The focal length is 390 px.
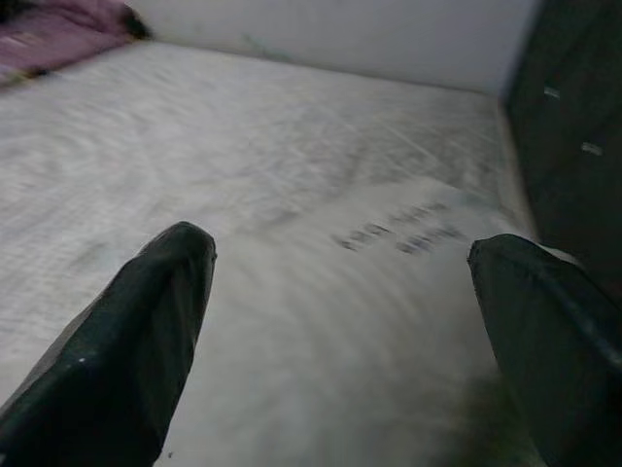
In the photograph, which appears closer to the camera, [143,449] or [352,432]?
[143,449]

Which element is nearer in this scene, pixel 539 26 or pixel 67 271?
pixel 67 271

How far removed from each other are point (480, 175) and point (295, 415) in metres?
0.71

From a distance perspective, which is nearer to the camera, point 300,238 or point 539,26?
point 300,238

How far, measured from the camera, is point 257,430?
26.2cm

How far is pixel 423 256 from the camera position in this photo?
0.39m

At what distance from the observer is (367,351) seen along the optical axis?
12.18 inches

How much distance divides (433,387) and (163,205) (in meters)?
0.55

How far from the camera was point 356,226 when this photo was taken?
16.81 inches

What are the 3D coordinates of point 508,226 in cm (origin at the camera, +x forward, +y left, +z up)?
(47.5, -23.8, 0.4)

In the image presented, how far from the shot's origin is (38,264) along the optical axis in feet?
1.87

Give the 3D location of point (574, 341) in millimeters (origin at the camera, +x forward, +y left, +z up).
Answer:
(65, -43, -19)

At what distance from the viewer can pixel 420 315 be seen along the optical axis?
13.37 inches

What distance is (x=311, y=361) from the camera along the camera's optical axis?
297 mm

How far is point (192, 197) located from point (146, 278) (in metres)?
0.67

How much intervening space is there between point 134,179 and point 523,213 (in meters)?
0.73

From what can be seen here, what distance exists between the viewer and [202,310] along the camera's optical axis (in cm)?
9.4

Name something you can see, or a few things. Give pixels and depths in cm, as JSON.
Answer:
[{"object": "pillow", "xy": [340, 320], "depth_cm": 32.5}]
